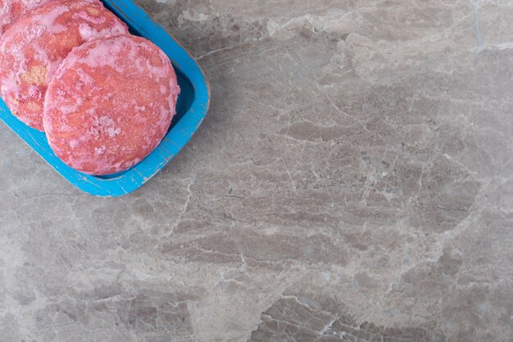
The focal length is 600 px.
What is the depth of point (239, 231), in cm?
37.6
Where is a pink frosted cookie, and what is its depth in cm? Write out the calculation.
Location: (111, 104)
Edges: (65, 161), (155, 47)
Apparent size = √((155 - 65)² + (161 - 47)²) = 145 px
Real size ≈ 7.4 cm
Depth = focal length × real size / apparent size = 600 × 7.4 / 145 = 30.6 cm
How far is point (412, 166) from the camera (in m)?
0.369
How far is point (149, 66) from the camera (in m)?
0.308
